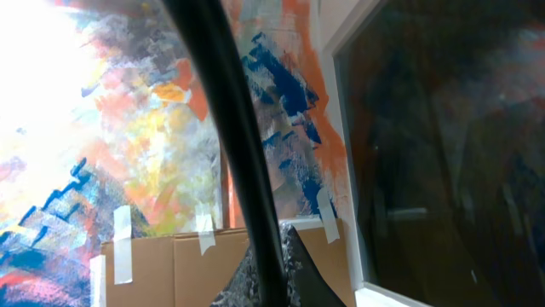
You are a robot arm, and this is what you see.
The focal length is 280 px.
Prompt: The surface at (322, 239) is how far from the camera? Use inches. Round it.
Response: about 40 in

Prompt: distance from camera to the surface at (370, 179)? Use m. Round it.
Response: about 1.13 m

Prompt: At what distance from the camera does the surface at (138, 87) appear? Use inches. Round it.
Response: about 40 in

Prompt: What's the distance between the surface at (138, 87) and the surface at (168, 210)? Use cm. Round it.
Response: about 47 cm

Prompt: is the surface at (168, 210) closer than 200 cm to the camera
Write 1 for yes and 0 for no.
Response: 1

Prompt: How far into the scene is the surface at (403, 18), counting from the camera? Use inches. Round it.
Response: about 45 in

